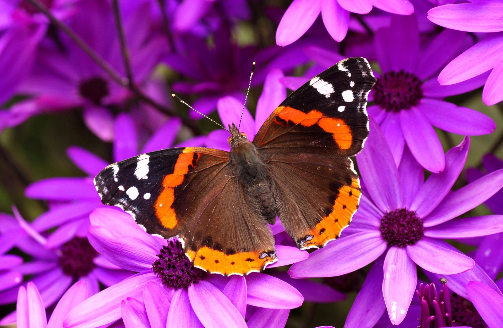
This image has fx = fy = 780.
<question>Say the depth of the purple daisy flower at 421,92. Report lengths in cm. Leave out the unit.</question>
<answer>17.5</answer>
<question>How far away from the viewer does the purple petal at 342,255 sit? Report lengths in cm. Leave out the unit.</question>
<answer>15.3</answer>
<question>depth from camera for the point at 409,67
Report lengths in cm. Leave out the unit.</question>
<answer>17.7</answer>
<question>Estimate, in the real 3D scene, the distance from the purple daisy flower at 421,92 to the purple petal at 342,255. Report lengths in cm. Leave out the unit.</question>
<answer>4.6</answer>
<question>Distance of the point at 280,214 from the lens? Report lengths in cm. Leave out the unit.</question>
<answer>16.0</answer>
